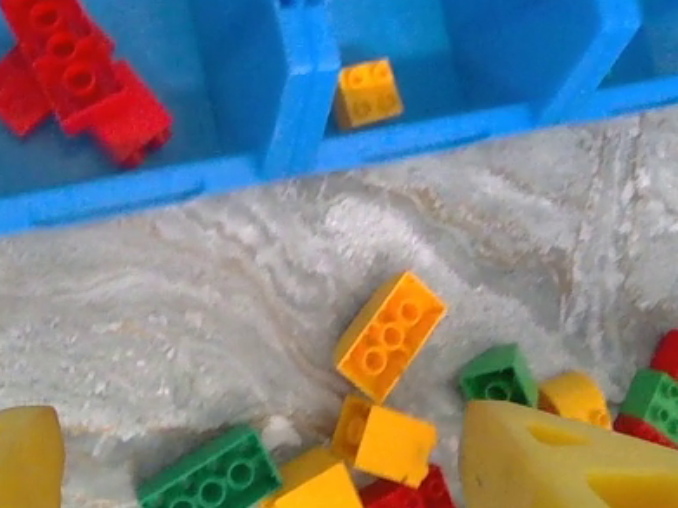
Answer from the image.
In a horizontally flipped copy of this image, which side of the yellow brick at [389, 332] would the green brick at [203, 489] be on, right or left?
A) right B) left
A

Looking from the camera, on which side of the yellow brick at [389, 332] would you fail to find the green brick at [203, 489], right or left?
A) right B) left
A

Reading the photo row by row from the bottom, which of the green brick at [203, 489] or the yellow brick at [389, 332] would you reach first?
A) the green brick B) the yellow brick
A

